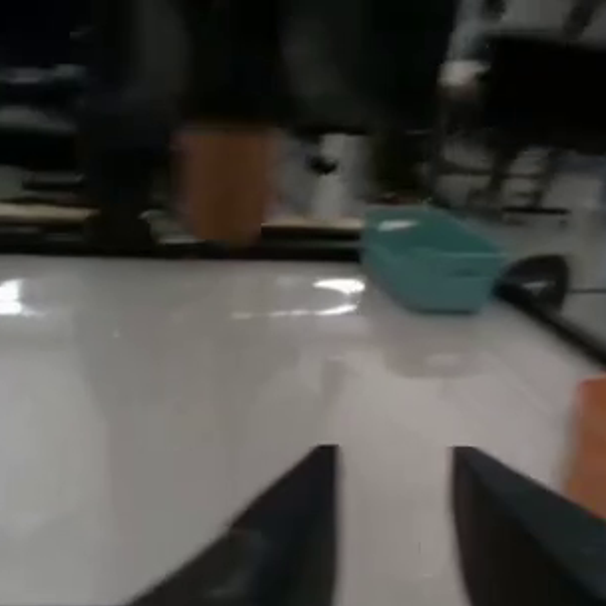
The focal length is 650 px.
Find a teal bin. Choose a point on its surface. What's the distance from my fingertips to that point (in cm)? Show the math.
Where the fingertips would meet: at (394, 471), depth ≈ 10.9 cm
Teal bin: at (429, 260), depth ≈ 57.0 cm
Forward = object depth - fingertip depth = 57.0 - 10.9 = 46.1 cm
Right of the fingertips ≈ 7.6 cm
Down from the fingertips ≈ -10.7 cm
Distance = √(forward² + right² + down²) = √(46.1² + 7.6² + (-10.7)²) = 47.9 cm
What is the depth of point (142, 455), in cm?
34.7
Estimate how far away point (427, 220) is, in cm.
70.8
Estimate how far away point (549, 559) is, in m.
0.067
